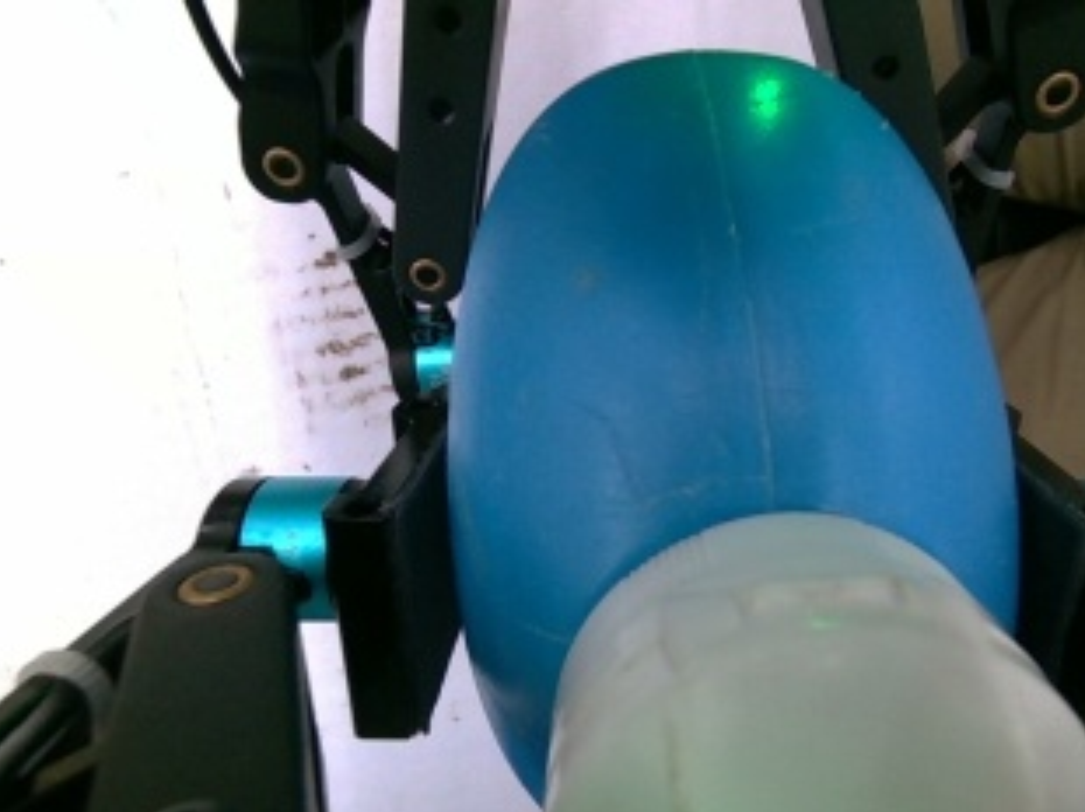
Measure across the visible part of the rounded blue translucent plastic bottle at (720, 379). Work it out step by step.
Physical size ≈ 5.5 cm
Endpoints: (451, 478), (970, 288)
Size in the image = sqrt((970 - 451)^2 + (478 - 288)^2) = 553 px
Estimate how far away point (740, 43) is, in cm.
29.0
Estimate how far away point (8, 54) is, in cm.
28.5
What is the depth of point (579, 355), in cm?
6.8
